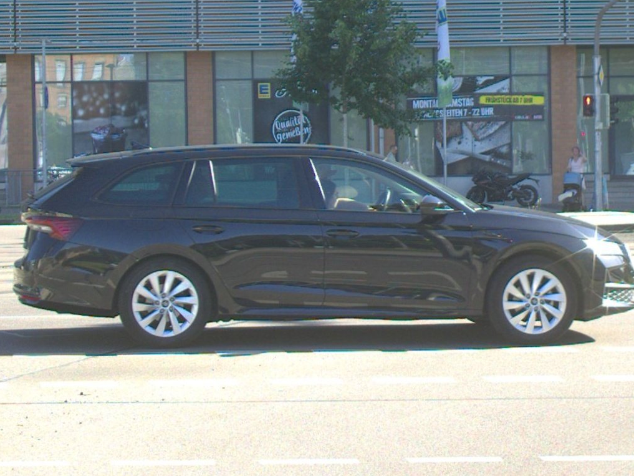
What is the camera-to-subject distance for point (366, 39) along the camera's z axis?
5320cm

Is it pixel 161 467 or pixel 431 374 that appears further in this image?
pixel 431 374

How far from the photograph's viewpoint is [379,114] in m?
63.1

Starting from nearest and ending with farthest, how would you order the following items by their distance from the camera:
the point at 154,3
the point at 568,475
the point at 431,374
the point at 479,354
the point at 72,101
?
the point at 568,475 → the point at 431,374 → the point at 479,354 → the point at 72,101 → the point at 154,3

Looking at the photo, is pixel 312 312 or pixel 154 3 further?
pixel 154 3

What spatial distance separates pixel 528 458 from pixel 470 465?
404 millimetres

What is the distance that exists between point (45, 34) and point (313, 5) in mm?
8276

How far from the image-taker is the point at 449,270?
50.7 ft

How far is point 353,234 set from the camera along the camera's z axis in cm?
1532

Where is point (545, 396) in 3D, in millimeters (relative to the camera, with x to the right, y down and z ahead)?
(1375, 945, 12889)

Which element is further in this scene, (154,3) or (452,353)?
(154,3)

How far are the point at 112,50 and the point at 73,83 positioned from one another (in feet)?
5.43

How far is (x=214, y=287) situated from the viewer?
15.3m

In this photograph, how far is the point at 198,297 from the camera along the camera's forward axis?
1534cm

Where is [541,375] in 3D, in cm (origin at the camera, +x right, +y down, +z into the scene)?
(146, 89, 1394)

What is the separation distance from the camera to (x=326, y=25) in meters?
53.8

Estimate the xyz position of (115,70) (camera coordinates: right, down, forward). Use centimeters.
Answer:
(-599, -494, 6321)

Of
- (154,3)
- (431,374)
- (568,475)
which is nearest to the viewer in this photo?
(568,475)

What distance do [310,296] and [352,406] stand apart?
301 cm

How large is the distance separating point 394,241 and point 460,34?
45454mm

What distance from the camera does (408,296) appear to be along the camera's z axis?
50.6 feet

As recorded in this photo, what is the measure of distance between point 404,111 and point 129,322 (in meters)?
39.9

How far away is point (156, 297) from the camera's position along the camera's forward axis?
15354 millimetres
